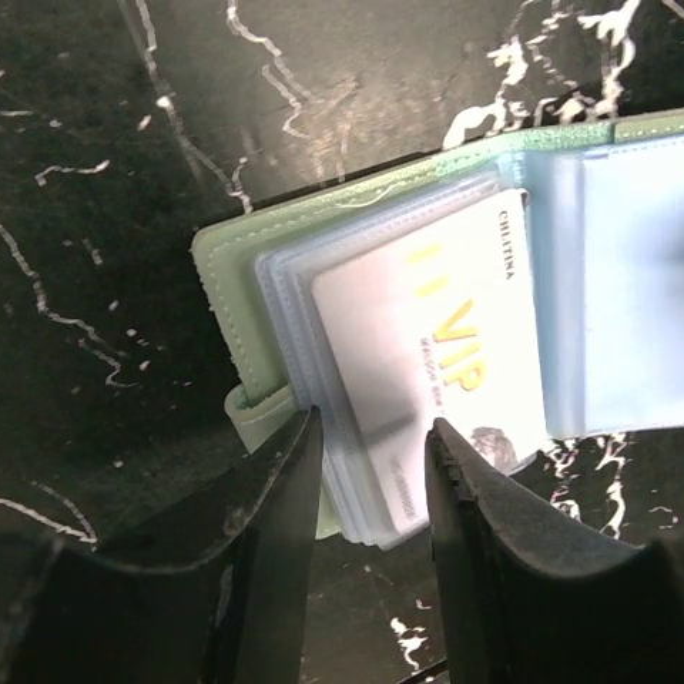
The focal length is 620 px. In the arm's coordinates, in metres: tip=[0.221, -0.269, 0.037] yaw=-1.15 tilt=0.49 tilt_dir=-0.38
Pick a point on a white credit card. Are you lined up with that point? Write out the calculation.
White credit card: at (426, 305)
Where the gripper would land: (363, 410)
Offset right in the image ≈ 0.018 m
Offset up in the image ≈ 0.025 m
Image right, in the arm's axes = (cos(yaw), sin(yaw)) = (cos(-1.15), sin(-1.15)) = (0.408, -0.913)
Image up, in the arm's axes = (-sin(yaw), cos(yaw)) = (0.913, 0.408)
Move = offset right × image right + offset up × image up = 0.018 × (0.408, -0.913) + 0.025 × (0.913, 0.408) = (0.030, -0.006) m
Goal = tip + move = (0.221, -0.269) + (0.030, -0.006) = (0.251, -0.275) m
Distance to move = √(0.030² + (-0.006)²) = 0.031 m
Lined up (within 0.02 m)? 0.031 ≥ 0.02, so no
